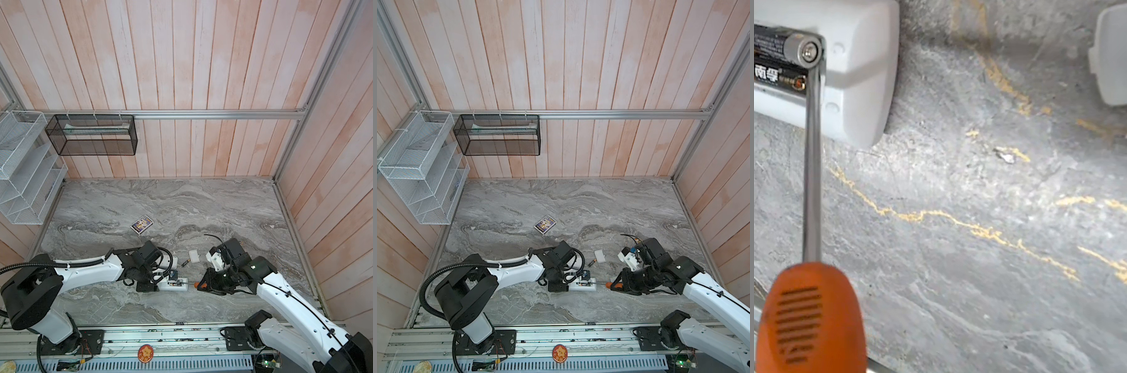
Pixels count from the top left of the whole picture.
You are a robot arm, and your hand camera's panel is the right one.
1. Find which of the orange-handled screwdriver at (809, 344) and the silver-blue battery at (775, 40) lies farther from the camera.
silver-blue battery
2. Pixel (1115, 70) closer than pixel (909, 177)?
Yes.
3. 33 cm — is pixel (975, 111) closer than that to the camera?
Yes.
